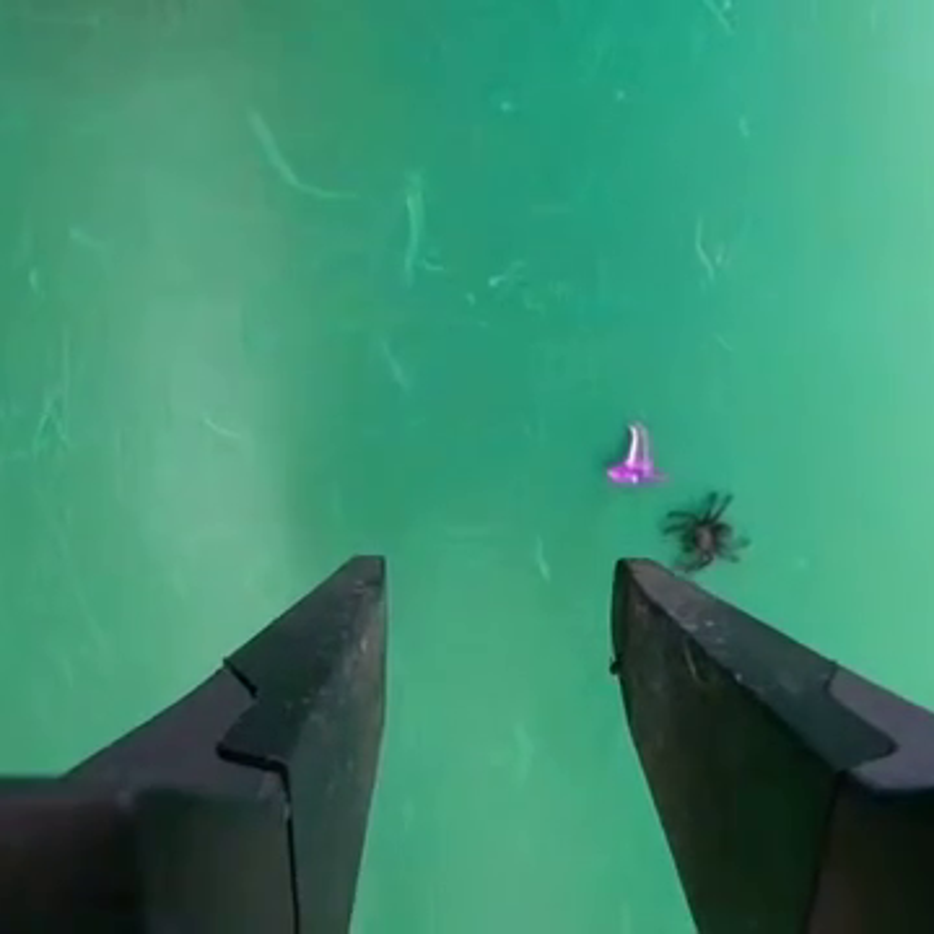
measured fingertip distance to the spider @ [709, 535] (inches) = 9.5
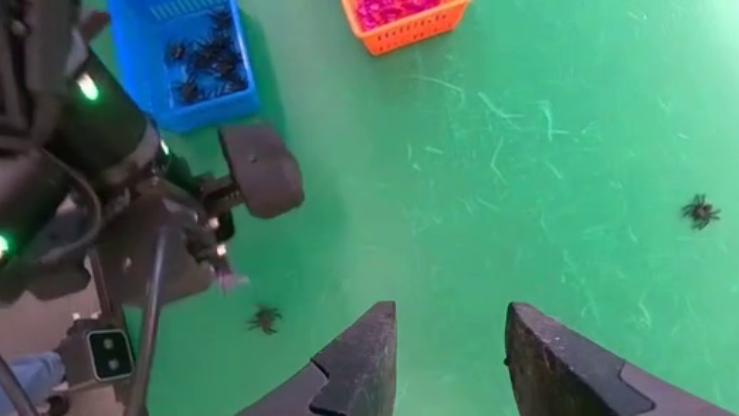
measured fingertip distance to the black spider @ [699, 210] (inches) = 16.0
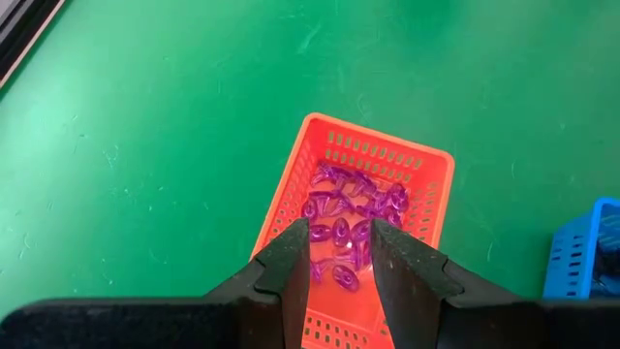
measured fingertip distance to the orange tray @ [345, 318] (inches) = 6.4
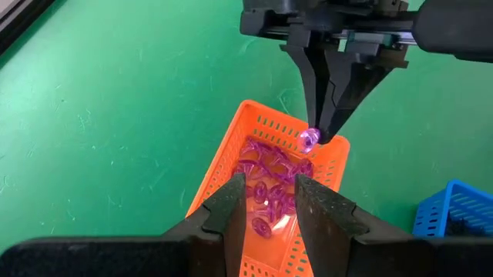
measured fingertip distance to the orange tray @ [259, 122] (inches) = 6.3
